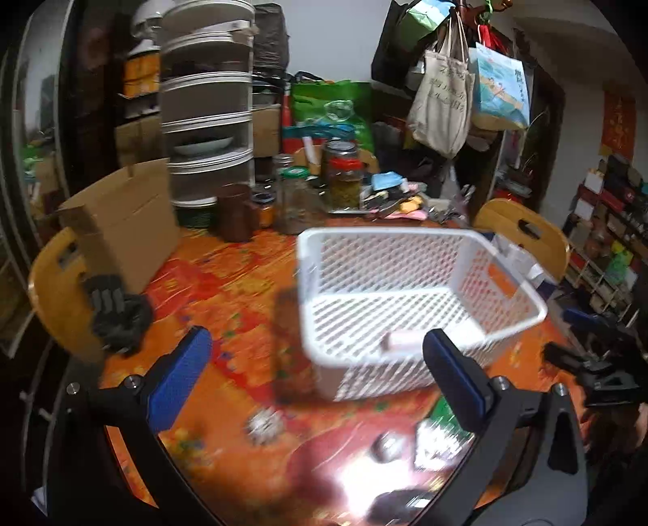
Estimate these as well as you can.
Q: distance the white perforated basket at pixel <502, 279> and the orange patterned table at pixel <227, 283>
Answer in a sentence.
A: As the crow flies, the white perforated basket at pixel <502, 279> to the orange patterned table at pixel <227, 283> is 45.1 cm.
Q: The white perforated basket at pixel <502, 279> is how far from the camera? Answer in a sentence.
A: In camera coordinates, the white perforated basket at pixel <502, 279> has a depth of 29.6 cm.
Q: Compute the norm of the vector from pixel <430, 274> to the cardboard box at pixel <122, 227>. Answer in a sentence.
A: Between pixel <430, 274> and the cardboard box at pixel <122, 227>, the distance is 51.5 cm.
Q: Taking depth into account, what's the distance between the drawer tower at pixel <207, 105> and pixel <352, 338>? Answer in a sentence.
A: Between the drawer tower at pixel <207, 105> and pixel <352, 338>, the distance is 52.6 cm.
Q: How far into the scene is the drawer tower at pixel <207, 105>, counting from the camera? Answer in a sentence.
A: The estimated depth of the drawer tower at pixel <207, 105> from the camera is 42.3 cm.
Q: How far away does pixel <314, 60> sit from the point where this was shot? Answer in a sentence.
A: Pixel <314, 60> is at a depth of 104.1 cm.
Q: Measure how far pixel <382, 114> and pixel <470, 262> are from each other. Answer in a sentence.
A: The actual distance between pixel <382, 114> and pixel <470, 262> is close to 106.8 cm.
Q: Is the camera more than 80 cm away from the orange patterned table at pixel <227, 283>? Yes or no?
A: No.
